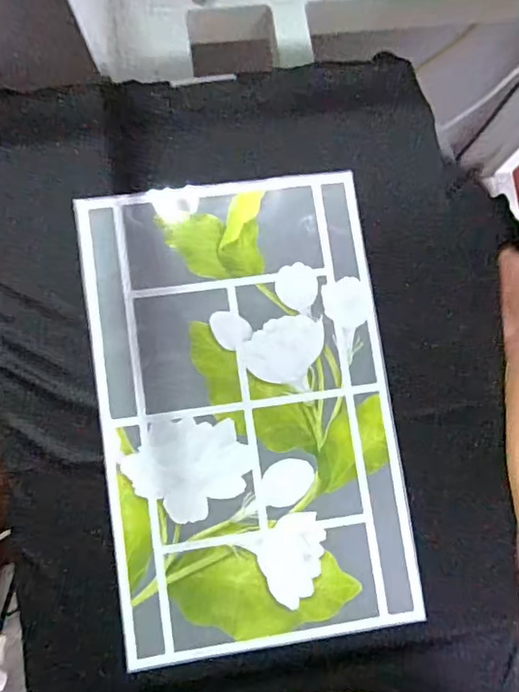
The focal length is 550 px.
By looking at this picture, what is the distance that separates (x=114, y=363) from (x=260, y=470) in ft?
0.493

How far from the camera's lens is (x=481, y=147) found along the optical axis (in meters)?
1.234

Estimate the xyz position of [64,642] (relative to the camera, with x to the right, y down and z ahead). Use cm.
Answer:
(-16.0, 24.5, 45.4)

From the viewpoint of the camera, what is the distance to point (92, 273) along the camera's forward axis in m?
0.474

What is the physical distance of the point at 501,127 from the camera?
3.897 feet

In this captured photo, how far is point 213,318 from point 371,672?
1.097 feet

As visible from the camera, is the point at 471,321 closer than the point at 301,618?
No

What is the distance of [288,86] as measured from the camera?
0.523 metres

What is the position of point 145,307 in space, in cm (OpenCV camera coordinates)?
(-9.5, -3.2, 46.8)

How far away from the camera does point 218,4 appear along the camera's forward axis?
647mm

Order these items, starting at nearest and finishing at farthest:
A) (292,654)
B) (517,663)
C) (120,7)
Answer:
(517,663), (292,654), (120,7)

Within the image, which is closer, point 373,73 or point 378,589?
point 378,589

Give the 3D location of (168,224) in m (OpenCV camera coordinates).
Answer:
(-0.078, -0.104, 0.481)

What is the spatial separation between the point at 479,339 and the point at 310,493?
200 mm

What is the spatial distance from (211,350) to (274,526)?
15.4 centimetres

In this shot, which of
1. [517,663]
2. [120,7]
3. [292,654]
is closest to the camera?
[517,663]

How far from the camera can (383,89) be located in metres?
0.513

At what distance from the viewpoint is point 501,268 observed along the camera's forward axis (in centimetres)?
49.9

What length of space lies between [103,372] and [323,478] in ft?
0.661

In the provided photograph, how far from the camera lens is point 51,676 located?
445 mm

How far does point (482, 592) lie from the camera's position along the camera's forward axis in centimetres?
45.4

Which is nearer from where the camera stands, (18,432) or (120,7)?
(18,432)

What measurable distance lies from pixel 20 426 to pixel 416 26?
863mm
